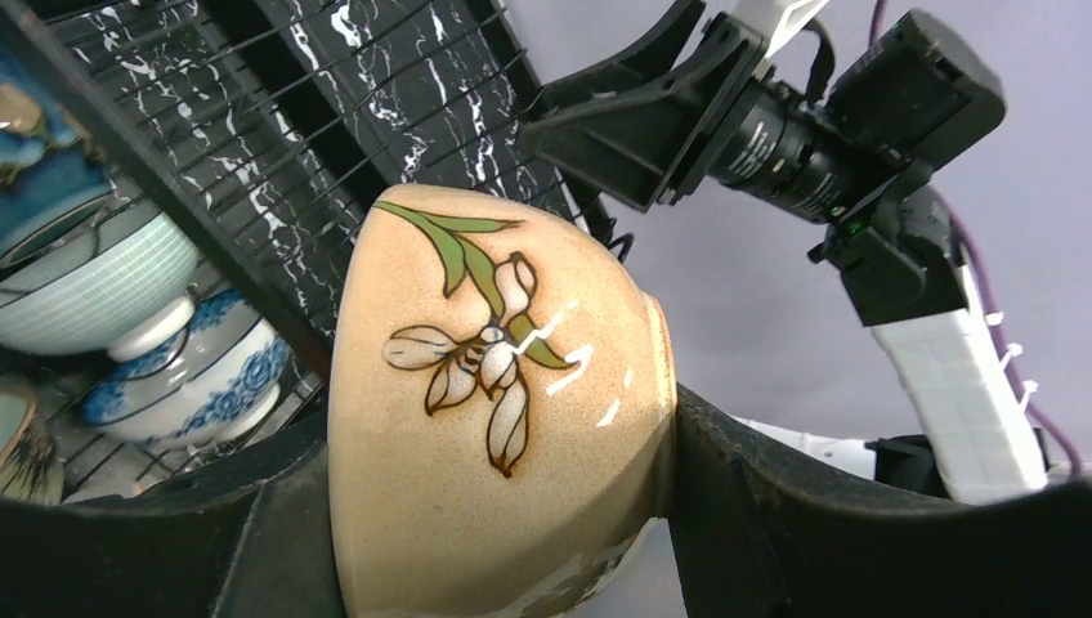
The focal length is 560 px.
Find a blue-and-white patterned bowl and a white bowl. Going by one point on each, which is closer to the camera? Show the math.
Blue-and-white patterned bowl: at (187, 395), depth ≈ 29.2 cm
White bowl: at (97, 296), depth ≈ 26.4 cm
Compare the depths: 26.4 < 29.2
Closer: white bowl
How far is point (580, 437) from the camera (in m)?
0.10
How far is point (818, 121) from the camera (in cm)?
30.0
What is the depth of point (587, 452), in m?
0.10
